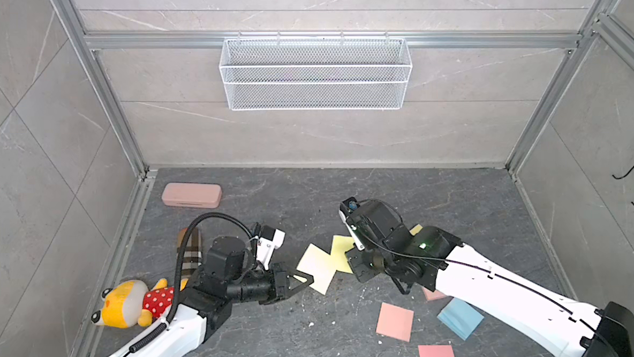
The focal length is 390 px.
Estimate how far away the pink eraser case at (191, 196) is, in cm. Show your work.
Actual size ≈ 17.4 cm
Endpoints: (161, 196), (221, 196)
Size in pixels = 221 - 161 = 60 px
Depth = focal length · actual size / size in pixels = 390 · 17.4 / 60 = 113.1 cm
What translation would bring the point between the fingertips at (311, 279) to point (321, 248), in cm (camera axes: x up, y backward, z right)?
6.0, -1.7, 2.0
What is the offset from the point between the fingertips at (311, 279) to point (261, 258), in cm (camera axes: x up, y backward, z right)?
4.7, 3.1, -9.8
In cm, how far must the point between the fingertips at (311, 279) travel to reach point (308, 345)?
19.0
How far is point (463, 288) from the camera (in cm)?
51.5
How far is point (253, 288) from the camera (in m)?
0.705
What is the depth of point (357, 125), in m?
1.154
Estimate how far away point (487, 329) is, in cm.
90.6
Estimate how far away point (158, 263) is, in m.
1.019
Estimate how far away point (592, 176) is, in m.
0.959
